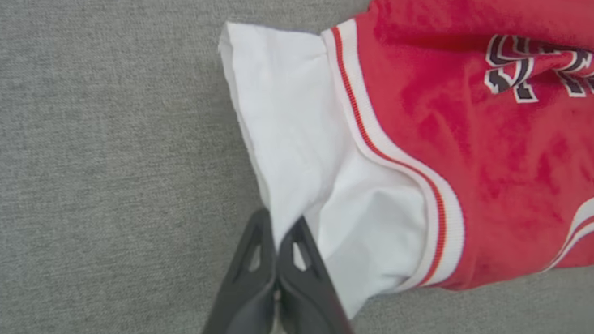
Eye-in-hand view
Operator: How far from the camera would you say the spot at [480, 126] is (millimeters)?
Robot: About 207 mm
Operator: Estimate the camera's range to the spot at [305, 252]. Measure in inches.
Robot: About 3.7 in
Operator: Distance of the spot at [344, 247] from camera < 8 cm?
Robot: No
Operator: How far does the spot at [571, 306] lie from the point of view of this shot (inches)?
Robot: About 9.0 in
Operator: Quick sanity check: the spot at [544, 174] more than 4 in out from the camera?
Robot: Yes
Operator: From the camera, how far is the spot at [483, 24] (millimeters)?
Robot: About 201 mm
